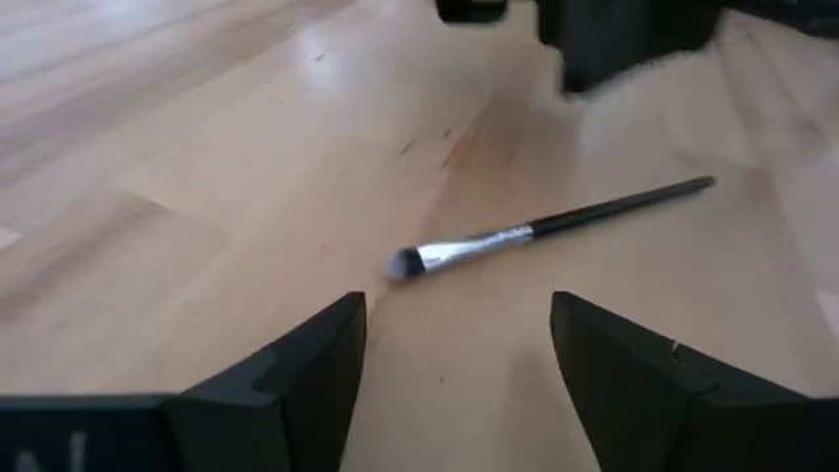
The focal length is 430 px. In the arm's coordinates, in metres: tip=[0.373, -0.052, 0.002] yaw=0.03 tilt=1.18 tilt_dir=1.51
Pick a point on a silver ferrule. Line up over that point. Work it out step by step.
Silver ferrule: pixel (441, 253)
Going straight down, the gripper lands at: (451, 336)
Offset right in the picture ≈ -0.004 m
Offset up in the picture ≈ 0.026 m
Picture right, in the arm's axes = (cos(yaw), sin(yaw)) = (cos(0.03), sin(0.03)) = (1.000, 0.030)
Picture up, in the arm's axes = (-sin(yaw), cos(yaw)) = (-0.030, 1.000)
Move = offset right × picture right + offset up × picture up = -0.004 × (1.000, 0.030) + 0.026 × (-0.030, 1.000) = (-0.005, 0.026) m
New position = tip + move = (0.373, -0.052) + (-0.005, 0.026) = (0.368, -0.026) m
Distance to move = √((-0.005)² + 0.026²) = 0.026 m
Already lined up (within 0.02 m)? 0.026 ≥ 0.02, so no
